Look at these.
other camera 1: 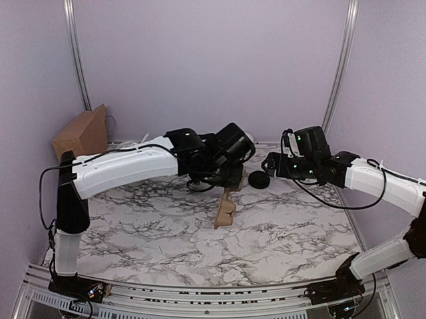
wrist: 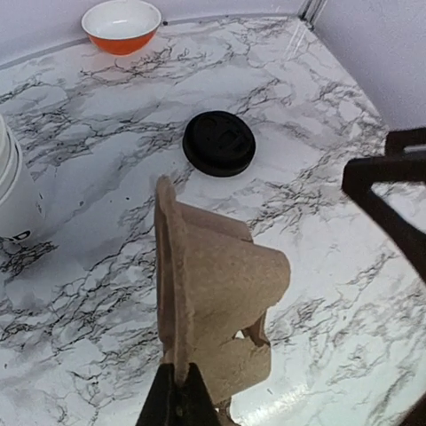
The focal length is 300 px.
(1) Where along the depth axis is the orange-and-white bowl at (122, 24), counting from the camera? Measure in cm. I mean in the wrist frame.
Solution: 40.2 centimeters.
